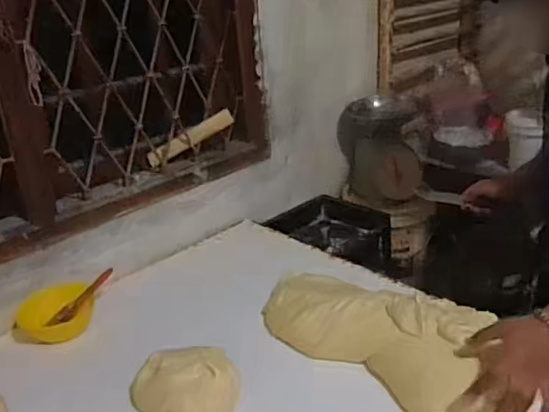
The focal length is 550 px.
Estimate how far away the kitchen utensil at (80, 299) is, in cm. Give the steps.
Endpoints: (48, 327), (113, 270)
Real size ≈ 19.0 cm
Apparent size = sqrt((113 - 48)^2 + (327 - 270)^2) = 86 px
Distance from the camera = focal length * real size / apparent size = 550 * 19.0 / 86 = 121.5 cm
